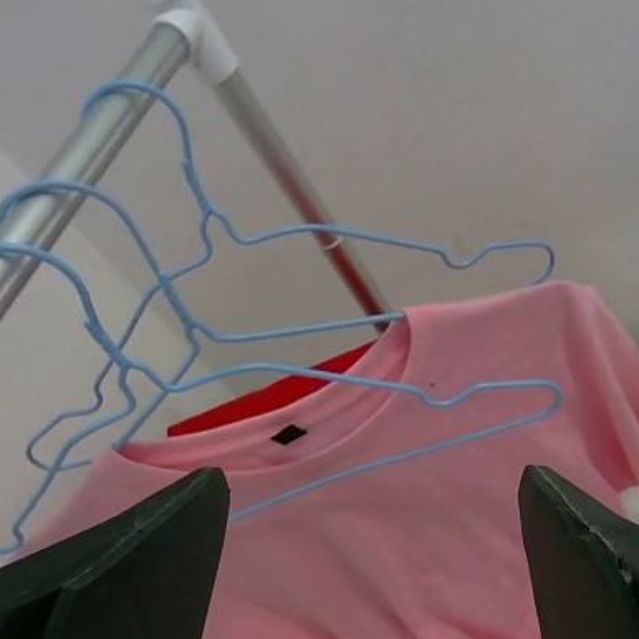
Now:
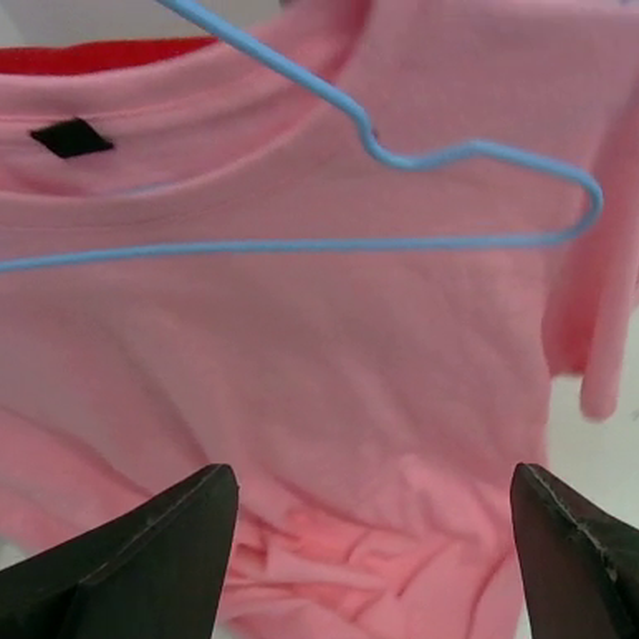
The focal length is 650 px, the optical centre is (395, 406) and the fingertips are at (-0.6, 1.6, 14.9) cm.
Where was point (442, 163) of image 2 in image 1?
[464, 398]
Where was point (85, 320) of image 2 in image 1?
[303, 528]
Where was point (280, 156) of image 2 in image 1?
[385, 414]
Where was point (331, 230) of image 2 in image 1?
[424, 443]
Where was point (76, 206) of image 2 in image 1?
[293, 466]
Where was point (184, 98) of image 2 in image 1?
[335, 399]
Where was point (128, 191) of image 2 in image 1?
[316, 451]
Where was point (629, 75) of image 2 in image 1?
[559, 310]
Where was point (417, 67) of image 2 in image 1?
[441, 351]
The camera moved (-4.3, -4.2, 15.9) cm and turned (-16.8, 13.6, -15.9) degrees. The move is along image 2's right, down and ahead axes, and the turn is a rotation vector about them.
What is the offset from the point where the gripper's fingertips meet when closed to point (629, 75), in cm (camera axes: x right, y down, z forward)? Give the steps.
Match in image 1: (559, 310)
Lens distortion: small
Without the rotation = (559, 310) rotated by (16.8, -13.6, 15.9) degrees = (457, 141)
Parallax in x = 457 - 629 = -172 px
Pixels from centre = 457 - 395 = 62 px
Depth = (focal length × move right - pixels from centre × move ahead) / parallax = (650 × (-4.3) - 62 × 15.9) / (-172) = (-2795 - 985.8) / (-172) = -3780.8 / (-172) = 22.0 cm
Right of the camera ≈ 8.1 cm
Down from the camera ≈ -11.4 cm
Offset = (right, down, depth) - fingertips = (8.1, -11.4, 22.0) - (-0.6, 1.6, 14.9) = (8.7, -13.0, 7.1) cm
If I closed now, would that point be between the fingertips? no
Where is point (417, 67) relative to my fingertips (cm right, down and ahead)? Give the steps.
Match in image 1: (441, 351)
Lens distortion: small
Without the rotation = (441, 351) rotated by (16.8, -13.6, 15.9) degrees = (327, 142)
Parallax in x = 327 - 417 = -90 px
Pixels from centre = 327 - 395 = -68 px
Depth = (focal length × move right - pixels from centre × move ahead) / parallax = (650 × (-4.3) - (-68) × 15.9) / (-90) = (-2795 - (-1081.2)) / (-90) = -1713.8 / (-90) = 19.0 cm
Right of the camera = (x - centre x) × depth / focal length = (417 - 395) × 19.0 / 650 = 0.6 cm
Down from the camera = (y - centre y) × depth / focal length = (67 - 406) × 19.0 / 650 = -9.9 cm
Offset = (right, down, depth) - fingertips = (0.6, -9.9, 19.0) - (-0.6, 1.6, 14.9) = (1.2, -11.5, 4.1) cm
If I closed now, would that point be between the fingertips? no
